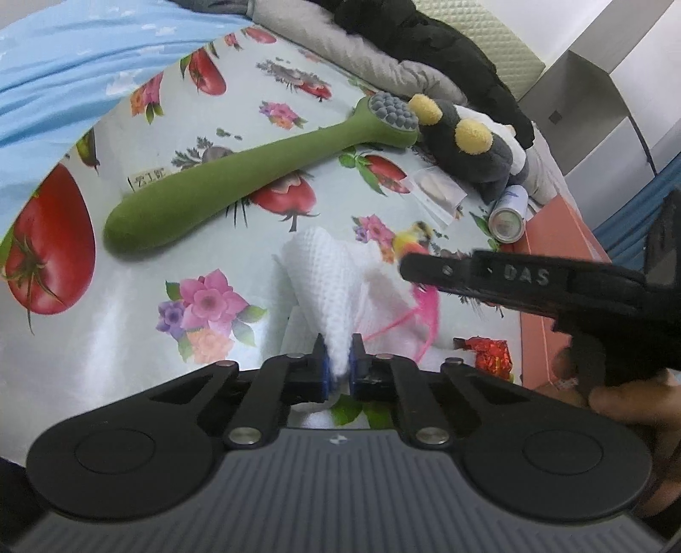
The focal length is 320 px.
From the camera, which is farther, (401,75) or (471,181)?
(401,75)

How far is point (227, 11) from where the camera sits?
472mm

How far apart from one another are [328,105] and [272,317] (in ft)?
1.130

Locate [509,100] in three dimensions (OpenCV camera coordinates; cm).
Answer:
(39.5, -39.0, 59.0)

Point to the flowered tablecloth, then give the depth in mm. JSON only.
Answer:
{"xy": [127, 323], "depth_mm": 139}

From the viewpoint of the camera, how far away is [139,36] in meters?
0.283

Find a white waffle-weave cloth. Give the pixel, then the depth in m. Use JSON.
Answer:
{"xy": [336, 272], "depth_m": 0.156}

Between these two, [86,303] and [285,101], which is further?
[285,101]

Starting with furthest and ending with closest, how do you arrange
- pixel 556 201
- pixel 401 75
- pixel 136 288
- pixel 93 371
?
1. pixel 401 75
2. pixel 556 201
3. pixel 136 288
4. pixel 93 371

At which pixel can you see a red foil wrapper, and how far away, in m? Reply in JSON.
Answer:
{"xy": [489, 353], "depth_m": 0.251}

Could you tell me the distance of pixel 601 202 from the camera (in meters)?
1.797

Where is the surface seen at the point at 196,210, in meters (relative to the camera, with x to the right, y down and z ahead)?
(-0.089, -0.036, 0.181)

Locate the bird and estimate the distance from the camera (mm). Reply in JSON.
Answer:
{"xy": [410, 240], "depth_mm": 322}

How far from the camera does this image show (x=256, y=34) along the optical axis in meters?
0.441

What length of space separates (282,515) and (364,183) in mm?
332

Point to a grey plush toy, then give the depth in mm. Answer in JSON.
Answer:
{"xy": [472, 144], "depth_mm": 408}

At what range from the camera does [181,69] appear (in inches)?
9.04

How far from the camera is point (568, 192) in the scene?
1052 millimetres

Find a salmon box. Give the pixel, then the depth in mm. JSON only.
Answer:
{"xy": [557, 238], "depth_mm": 382}

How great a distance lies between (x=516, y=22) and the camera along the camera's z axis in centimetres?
136.0

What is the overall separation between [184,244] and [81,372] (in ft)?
0.336

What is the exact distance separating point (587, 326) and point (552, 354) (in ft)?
0.682

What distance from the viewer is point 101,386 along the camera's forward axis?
114mm
